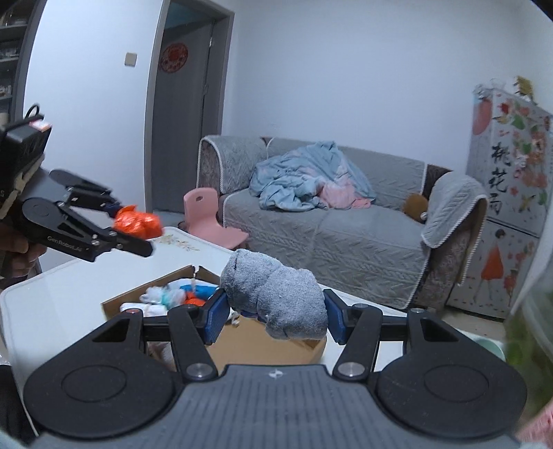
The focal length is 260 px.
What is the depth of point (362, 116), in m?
1.498
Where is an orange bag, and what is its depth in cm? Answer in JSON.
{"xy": [142, 225], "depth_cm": 21.0}
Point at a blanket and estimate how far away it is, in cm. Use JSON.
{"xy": [311, 177], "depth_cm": 140.1}
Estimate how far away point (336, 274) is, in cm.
119.3
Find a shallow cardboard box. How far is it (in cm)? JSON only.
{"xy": [246, 343], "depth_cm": 36.5}
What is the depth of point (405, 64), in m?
1.237
